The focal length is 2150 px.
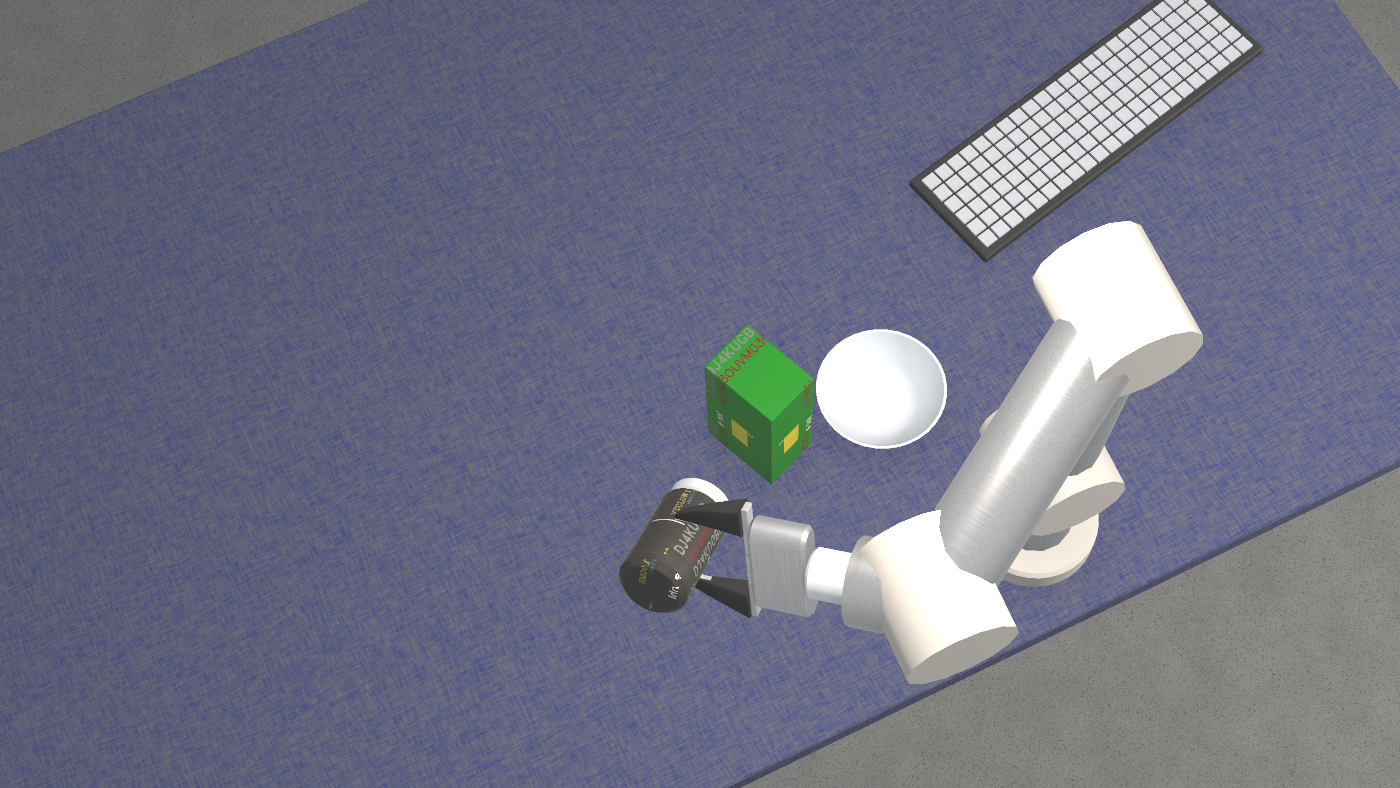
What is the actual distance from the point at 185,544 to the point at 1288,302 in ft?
4.06

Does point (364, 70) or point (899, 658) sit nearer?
point (899, 658)

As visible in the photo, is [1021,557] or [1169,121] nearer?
[1021,557]

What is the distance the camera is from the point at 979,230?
2422 mm

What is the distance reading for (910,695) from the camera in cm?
222.3

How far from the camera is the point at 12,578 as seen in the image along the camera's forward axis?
230.4cm

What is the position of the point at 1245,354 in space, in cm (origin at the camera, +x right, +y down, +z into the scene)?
(60.0, -4.3, 236.9)

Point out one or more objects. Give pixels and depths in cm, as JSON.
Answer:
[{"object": "bowl", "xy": [881, 389], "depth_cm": 236.0}, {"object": "jar", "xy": [671, 550], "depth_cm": 186.7}]

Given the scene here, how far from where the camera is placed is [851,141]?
2.49 m

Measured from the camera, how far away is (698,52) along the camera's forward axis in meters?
2.55

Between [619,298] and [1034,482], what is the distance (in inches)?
29.37

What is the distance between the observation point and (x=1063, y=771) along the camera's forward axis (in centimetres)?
285.9

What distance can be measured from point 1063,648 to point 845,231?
78.9cm

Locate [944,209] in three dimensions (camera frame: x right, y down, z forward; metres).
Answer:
(0.277, -0.209, 2.438)

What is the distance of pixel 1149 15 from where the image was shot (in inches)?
99.68

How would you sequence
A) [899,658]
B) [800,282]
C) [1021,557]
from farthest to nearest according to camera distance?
[800,282], [1021,557], [899,658]

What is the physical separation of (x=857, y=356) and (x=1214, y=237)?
435mm

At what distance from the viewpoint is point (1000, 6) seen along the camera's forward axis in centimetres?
256.3
